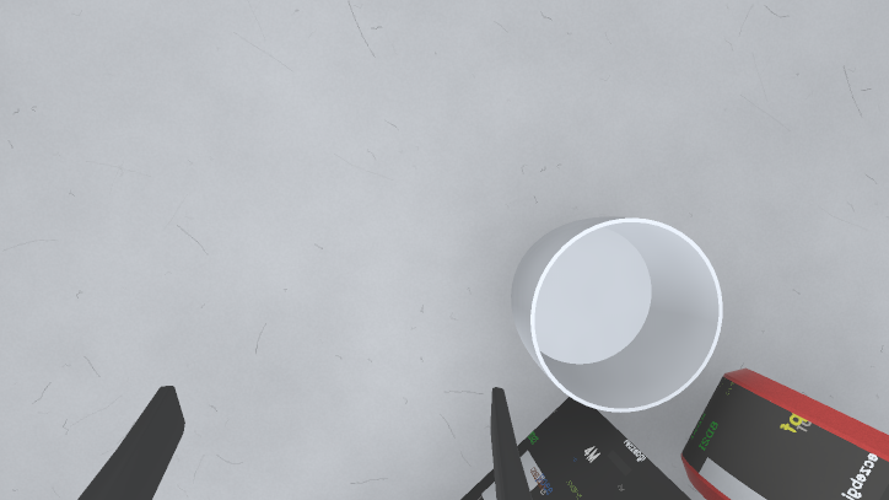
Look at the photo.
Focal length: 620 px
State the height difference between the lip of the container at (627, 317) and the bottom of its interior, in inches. 1.3
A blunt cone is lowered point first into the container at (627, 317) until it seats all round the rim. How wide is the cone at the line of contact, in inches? 1.9
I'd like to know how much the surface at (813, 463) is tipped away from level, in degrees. 58
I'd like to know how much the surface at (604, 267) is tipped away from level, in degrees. 0
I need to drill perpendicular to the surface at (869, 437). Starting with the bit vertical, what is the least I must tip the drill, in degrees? 63
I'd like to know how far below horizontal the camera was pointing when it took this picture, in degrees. 81
